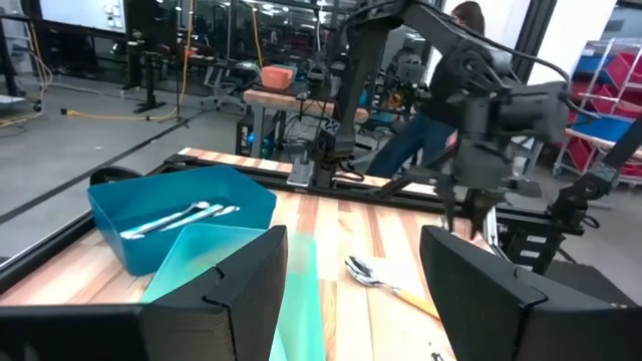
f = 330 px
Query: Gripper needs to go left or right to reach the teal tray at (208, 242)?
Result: For the teal tray at (208, 242), it's left.
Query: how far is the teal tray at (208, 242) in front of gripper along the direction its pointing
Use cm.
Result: 31 centimeters along the approach axis.
